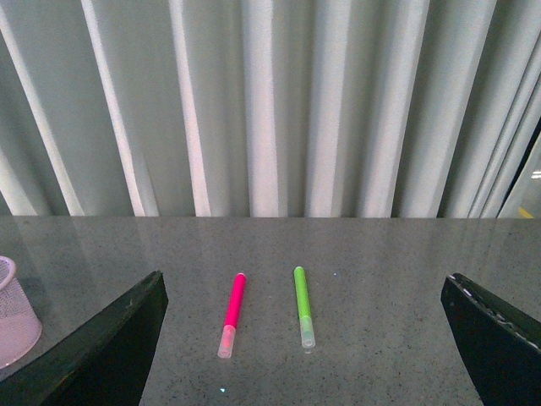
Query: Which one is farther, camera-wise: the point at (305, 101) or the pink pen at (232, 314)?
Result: The point at (305, 101).
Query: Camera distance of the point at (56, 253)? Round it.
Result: Approx. 57 cm.
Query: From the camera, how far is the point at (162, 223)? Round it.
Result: Approx. 65 cm.
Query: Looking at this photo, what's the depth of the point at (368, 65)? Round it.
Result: Approx. 56 cm.
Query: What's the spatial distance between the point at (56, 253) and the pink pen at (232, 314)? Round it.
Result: Approx. 35 cm.
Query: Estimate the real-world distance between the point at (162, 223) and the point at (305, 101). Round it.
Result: Approx. 35 cm.
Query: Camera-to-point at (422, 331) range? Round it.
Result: Approx. 42 cm.
